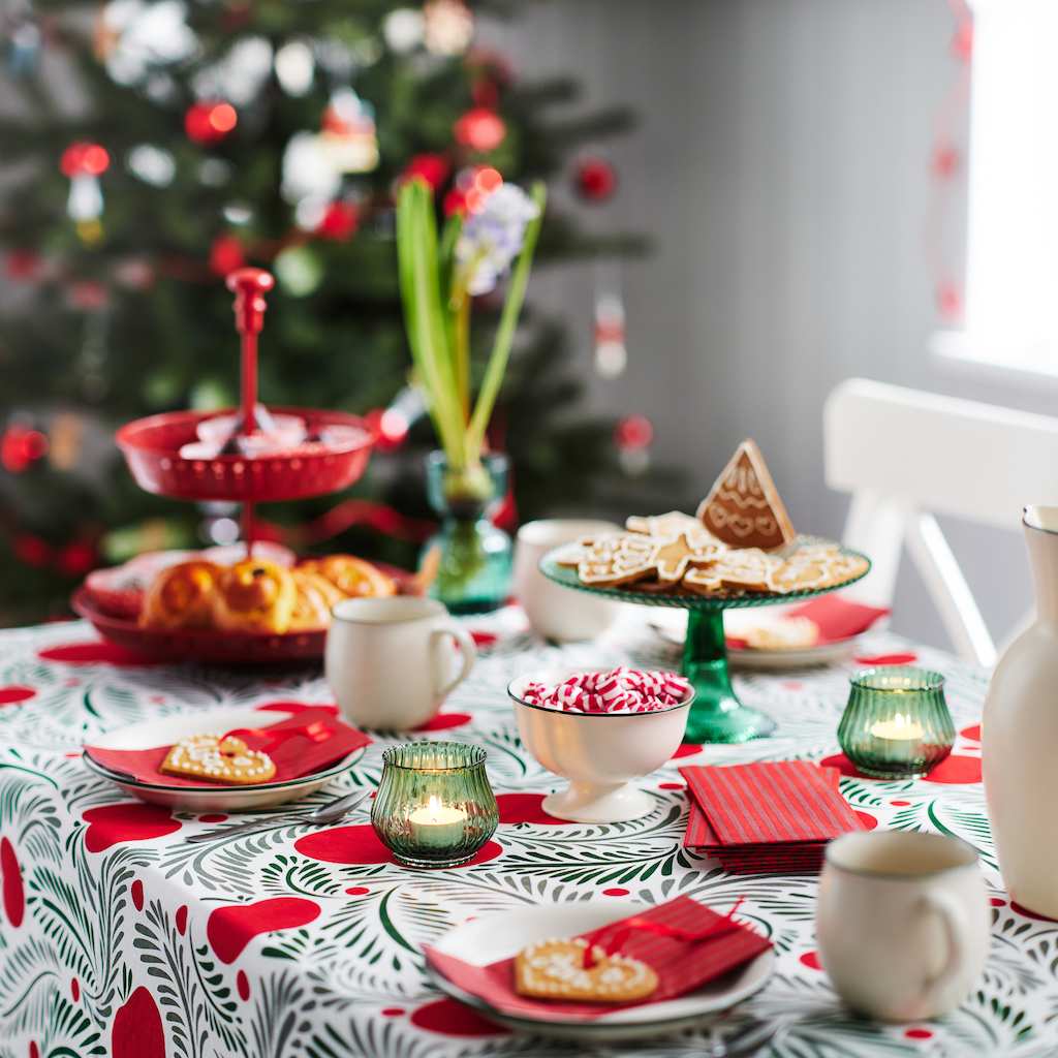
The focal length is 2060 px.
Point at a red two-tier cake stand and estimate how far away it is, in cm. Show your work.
Position in the image: (237, 487)
Edges: (186, 658), (269, 274)
Size in the image = √((269 - 186)² + (658 - 274)²) = 393 px
Actual size ≈ 31.9 cm
Depth = focal length · actual size / size in the image = 2060 · 31.9 / 393 = 167.2 cm
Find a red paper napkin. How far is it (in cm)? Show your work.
Position in the image: (640, 943)
Edges: (452, 982), (769, 940)
Size in the image = √((769 - 452)² + (982 - 940)²) = 320 px
Actual size ≈ 17.7 cm
Depth = focal length · actual size / size in the image = 2060 · 17.7 / 320 = 113.9 cm
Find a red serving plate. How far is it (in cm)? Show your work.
Position in the image: (216, 642)
Edges: (76, 613), (412, 593)
Size in the image = √((412 - 76)² + (613 - 593)²) = 337 px
Actual size ≈ 27.2 cm
Depth = focal length · actual size / size in the image = 2060 · 27.2 / 337 = 166.3 cm
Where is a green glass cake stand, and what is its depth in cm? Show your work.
Position in the image: (705, 648)
Edges: (556, 549), (775, 723)
Size in the image = √((775 - 556)² + (723 - 549)²) = 280 px
Actual size ≈ 20.9 cm
Depth = focal length · actual size / size in the image = 2060 · 20.9 / 280 = 153.8 cm
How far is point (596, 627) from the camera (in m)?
1.785
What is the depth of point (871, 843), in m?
1.137
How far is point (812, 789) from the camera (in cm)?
136.7
